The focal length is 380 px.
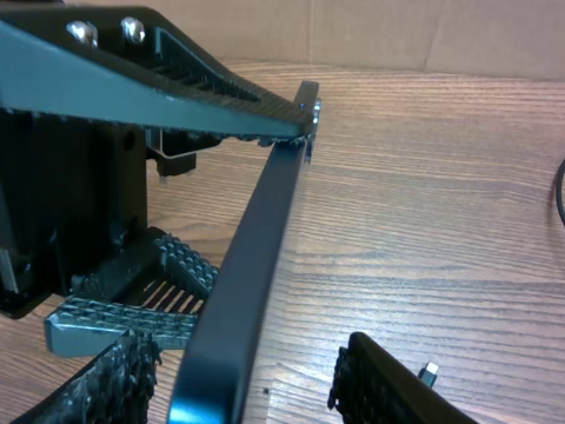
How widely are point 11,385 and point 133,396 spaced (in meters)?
0.373

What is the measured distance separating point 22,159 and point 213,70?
0.061m

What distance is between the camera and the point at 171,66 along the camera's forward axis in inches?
4.57

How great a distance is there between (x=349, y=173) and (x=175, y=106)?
1.164ft

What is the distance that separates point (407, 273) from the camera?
0.372 metres

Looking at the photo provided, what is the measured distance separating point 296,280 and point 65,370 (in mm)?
236

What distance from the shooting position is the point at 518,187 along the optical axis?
0.408 m

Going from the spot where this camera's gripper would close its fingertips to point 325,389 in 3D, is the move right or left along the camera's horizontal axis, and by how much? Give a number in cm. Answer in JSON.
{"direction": "right", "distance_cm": 4.4}

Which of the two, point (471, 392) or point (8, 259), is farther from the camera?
point (471, 392)

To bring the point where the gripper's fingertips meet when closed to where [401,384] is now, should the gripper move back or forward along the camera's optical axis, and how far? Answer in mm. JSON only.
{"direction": "back", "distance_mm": 26}

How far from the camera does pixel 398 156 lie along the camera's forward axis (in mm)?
437

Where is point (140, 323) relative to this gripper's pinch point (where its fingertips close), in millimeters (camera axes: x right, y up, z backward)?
(-43, -5, -38)

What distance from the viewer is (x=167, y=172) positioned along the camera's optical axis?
0.196m

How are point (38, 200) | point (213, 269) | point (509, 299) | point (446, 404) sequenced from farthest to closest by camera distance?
point (509, 299) > point (213, 269) > point (38, 200) > point (446, 404)

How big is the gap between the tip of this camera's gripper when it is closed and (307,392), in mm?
264

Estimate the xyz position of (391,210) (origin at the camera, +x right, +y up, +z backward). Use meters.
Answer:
(0.112, 0.002, -0.405)

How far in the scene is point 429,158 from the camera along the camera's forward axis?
432 millimetres

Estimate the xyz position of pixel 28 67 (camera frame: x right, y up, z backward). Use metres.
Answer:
(-0.058, 0.033, -0.082)

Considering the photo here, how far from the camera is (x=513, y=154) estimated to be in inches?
16.80

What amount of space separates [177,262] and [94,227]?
0.037 metres

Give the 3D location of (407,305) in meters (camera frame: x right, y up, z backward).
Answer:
(0.114, -0.085, -0.358)

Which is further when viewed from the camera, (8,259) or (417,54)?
(417,54)

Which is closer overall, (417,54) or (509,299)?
(509,299)

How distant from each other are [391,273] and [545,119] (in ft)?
0.851

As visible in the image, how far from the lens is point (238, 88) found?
10.6 centimetres

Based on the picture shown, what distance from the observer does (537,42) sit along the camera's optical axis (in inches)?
17.34

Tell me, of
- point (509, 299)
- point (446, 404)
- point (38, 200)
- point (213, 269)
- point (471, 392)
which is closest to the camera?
point (446, 404)
